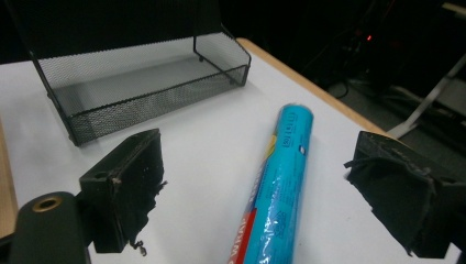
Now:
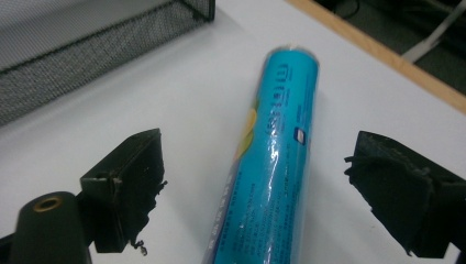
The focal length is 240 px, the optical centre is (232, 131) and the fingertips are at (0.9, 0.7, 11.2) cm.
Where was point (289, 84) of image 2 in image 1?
[296, 123]
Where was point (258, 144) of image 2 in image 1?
[278, 152]
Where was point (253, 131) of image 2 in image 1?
[274, 145]
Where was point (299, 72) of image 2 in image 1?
[301, 117]
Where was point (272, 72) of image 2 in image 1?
[285, 115]
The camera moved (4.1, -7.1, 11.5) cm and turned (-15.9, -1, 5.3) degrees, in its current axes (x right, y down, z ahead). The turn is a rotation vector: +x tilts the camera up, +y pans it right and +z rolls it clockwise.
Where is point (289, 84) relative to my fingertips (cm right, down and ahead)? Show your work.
Same point in image 1: (296, 123)
Lens distortion: small
Corrected for the turn = (296, 123) rotated by (15.9, 1, -5.3) degrees = (300, 47)
Shift in y = 47 − 84 = -37 px
Pixels from centre = 47 − 131 = -84 px
Depth = (focal length × move down − pixels from centre × move ahead) ÷ shift = (240 × (-7.1) − (-84) × 11.5) ÷ (-37) = (-1704 − (-966)) ÷ (-37) = -738 ÷ (-37) = 19.9 cm
Right of the camera = (x − centre x) × depth ÷ focal length = (289 − 232) × 19.9 ÷ 240 = 4.7 cm
Down from the camera = (y − centre y) × depth ÷ focal length = (84 − 131) × 19.9 ÷ 240 = -3.9 cm
Offset = (right, down, depth) − fingertips = (4.7, -3.9, 19.9) − (0.9, 0.7, 11.2) = (3.8, -4.6, 8.7) cm
Between the fingers? no
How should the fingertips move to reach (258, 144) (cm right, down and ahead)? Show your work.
Same point in image 1: (278, 152)
Lens distortion: small
Corrected for the turn = (278, 152) rotated by (15.9, 1, -5.3) degrees = (282, 80)
Shift in y = 80 − 144 = -64 px
Pixels from centre = 80 − 131 = -51 px
Depth = (focal length × move down − pixels from centre × move ahead) ÷ shift = (240 × (-7.1) − (-51) × 11.5) ÷ (-64) = (-1704 − (-586.5)) ÷ (-64) = -1117.5 ÷ (-64) = 17.5 cm
Right of the camera = (x − centre x) × depth ÷ focal length = (258 − 232) × 17.5 ÷ 240 = 1.9 cm
Down from the camera = (y − centre y) × depth ÷ focal length = (144 − 131) × 17.5 ÷ 240 = 0.9 cm
Offset = (right, down, depth) − fingertips = (1.9, 0.9, 17.5) − (0.9, 0.7, 11.2) = (1.0, 0.2, 6.3) cm
Between the fingers? no
